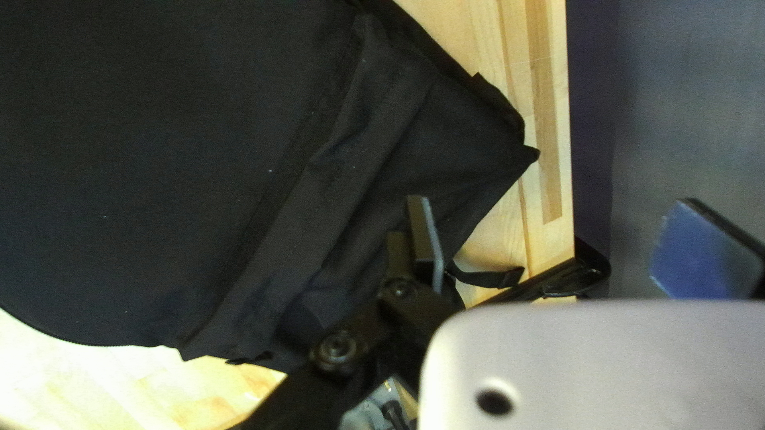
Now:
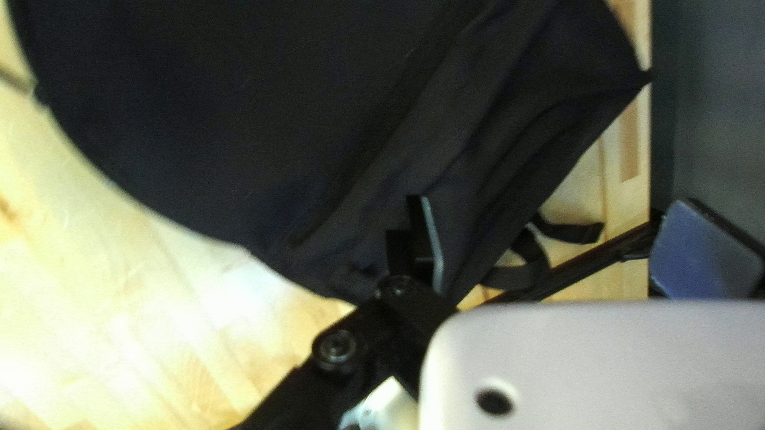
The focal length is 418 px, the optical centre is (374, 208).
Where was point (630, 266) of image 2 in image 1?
[557, 297]
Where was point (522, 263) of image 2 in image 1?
hidden
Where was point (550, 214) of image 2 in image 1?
[471, 257]
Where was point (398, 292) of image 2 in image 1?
on the gripper
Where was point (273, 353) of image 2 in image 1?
[197, 396]
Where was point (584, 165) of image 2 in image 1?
[504, 210]
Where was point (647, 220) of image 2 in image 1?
[572, 256]
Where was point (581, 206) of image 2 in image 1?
[503, 249]
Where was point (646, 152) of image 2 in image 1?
[568, 196]
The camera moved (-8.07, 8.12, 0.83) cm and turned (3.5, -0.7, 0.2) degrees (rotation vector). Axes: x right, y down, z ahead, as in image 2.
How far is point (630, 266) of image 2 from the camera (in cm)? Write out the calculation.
Same point in image 1: (557, 297)
Lens distortion: small
Without the rotation = (557, 297) rotated by (-3.5, 0.7, -0.2) degrees = (566, 324)
Parallax in x = 566 - 630 = -64 px
Pixels from centre = 566 - 374 = 192 px
Depth = (focal length * move right - pixels from centre * move ahead) / parallax = (418 * (-8.07) - 192 * 0.83) / (-64) = (-3373.26 - 159.36) / (-64) = -3532.62 / (-64) = 55.2 cm
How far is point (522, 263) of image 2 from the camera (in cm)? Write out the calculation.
Same point in image 1: hidden, so can't triangulate
Estimated depth ~ 47.9 cm
